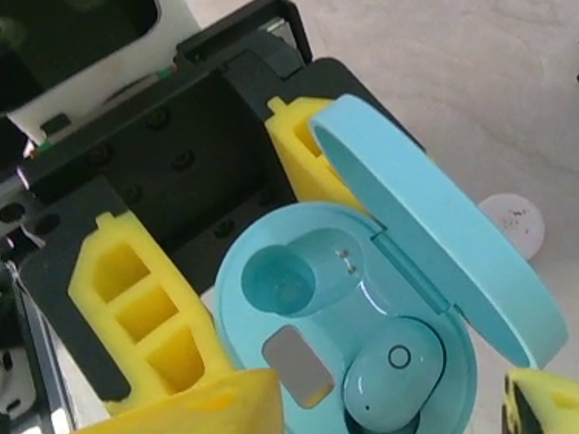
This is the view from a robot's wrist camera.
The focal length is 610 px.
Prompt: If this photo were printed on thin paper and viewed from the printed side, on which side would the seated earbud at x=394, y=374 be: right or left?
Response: Right

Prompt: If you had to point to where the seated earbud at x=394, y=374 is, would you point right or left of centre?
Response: Right

